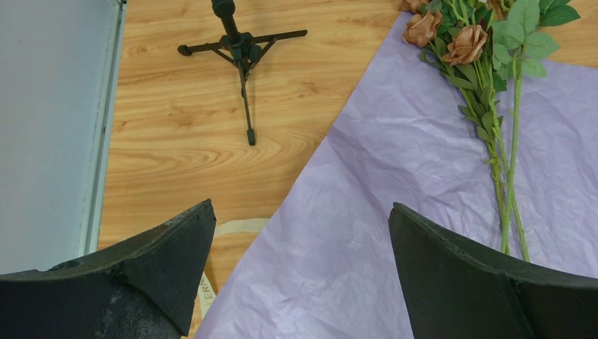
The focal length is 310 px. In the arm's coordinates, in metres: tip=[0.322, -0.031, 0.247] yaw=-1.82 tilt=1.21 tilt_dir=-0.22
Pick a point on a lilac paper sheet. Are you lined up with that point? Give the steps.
Lilac paper sheet: pixel (312, 287)
Spot straight below the gripper: (314, 242)
Gap right in the picture: about -0.002 m
Gap up in the picture: about -0.044 m
Picture right, in the arm's axes = (cos(yaw), sin(yaw)) = (cos(-1.82), sin(-1.82)) = (-0.247, -0.969)
Picture up, in the arm's axes = (-sin(yaw), cos(yaw)) = (0.969, -0.247)
Move = gap right * picture right + gap up * picture up = -0.002 * (-0.247, -0.969) + (-0.044) * (0.969, -0.247) = (-0.042, 0.013) m
New position = tip + move = (0.322, -0.031) + (-0.042, 0.013) = (0.280, -0.018) m
Length of the move = sqrt((-0.042)^2 + 0.013^2) = 0.044 m
Lined up (within 0.02 m)? 0.044 >= 0.02, so no
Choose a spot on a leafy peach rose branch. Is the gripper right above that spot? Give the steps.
Leafy peach rose branch: pixel (489, 49)
Spot straight below the gripper: (314, 242)
Gap right in the picture: about 0.214 m
Gap up in the picture: about 0.229 m
Picture right, in the arm's axes = (cos(yaw), sin(yaw)) = (cos(-1.82), sin(-1.82)) = (-0.247, -0.969)
Picture up, in the arm's axes = (-sin(yaw), cos(yaw)) = (0.969, -0.247)
Move = gap right * picture right + gap up * picture up = 0.214 * (-0.247, -0.969) + 0.229 * (0.969, -0.247) = (0.169, -0.264) m
New position = tip + move = (0.322, -0.031) + (0.169, -0.264) = (0.491, -0.295) m
Length of the move = sqrt(0.169^2 + (-0.264)^2) = 0.313 m
Lined up (within 0.02 m)? 0.313 >= 0.02, so no
